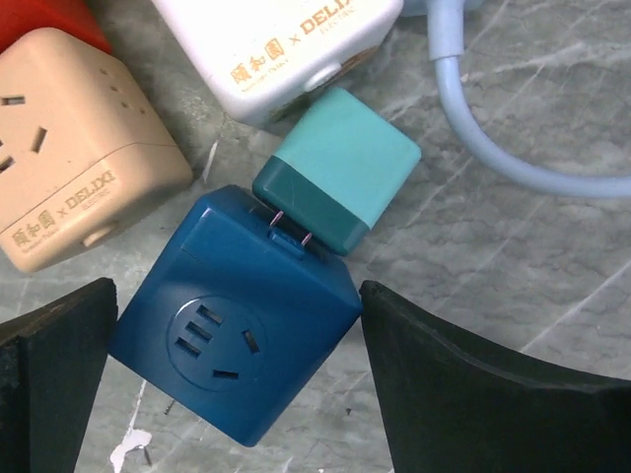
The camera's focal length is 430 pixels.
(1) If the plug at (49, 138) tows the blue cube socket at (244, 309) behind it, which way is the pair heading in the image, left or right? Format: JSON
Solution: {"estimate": "left"}
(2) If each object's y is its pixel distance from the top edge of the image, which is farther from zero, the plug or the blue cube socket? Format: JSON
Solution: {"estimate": "the blue cube socket"}
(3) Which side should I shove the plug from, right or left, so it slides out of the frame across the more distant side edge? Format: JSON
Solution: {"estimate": "left"}
